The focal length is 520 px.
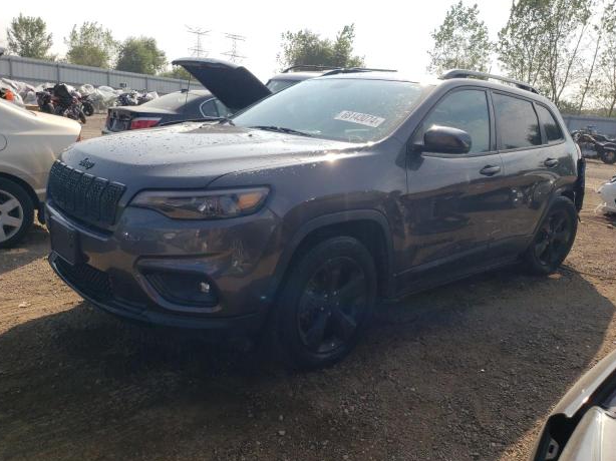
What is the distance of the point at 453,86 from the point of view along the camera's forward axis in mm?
3658

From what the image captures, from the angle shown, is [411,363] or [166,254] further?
[411,363]

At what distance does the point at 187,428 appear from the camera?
2.46 metres

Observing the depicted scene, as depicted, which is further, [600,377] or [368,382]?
[368,382]

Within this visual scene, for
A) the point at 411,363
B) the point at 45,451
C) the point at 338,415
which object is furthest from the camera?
the point at 411,363

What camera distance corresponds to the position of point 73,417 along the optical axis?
248 centimetres

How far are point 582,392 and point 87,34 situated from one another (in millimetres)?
78629

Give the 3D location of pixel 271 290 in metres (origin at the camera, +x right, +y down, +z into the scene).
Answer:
(-0.18, 0.30, 2.59)

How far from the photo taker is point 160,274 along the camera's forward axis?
245 centimetres

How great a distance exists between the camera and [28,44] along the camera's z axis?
6659cm

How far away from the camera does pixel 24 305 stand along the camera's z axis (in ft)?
12.3

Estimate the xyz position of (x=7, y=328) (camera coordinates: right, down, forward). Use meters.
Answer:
(-1.93, 0.63, 3.34)

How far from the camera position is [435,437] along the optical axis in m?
2.55

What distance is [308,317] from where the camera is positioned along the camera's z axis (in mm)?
2902

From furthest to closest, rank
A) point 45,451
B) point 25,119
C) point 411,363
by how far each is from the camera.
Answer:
point 25,119 → point 411,363 → point 45,451

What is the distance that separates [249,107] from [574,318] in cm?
312

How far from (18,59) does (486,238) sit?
39.0 metres

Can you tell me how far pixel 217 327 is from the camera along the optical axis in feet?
8.15

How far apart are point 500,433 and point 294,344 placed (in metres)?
1.14

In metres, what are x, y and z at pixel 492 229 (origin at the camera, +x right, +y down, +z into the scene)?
(1.39, 0.00, 3.93)

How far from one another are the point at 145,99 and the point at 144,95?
1.67m

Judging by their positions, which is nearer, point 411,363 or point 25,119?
point 411,363

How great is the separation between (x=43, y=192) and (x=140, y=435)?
3406 mm
